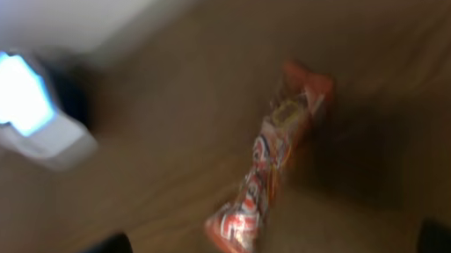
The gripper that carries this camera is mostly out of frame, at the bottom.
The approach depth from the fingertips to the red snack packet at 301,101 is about 196 millimetres.
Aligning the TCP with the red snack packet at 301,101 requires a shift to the right.
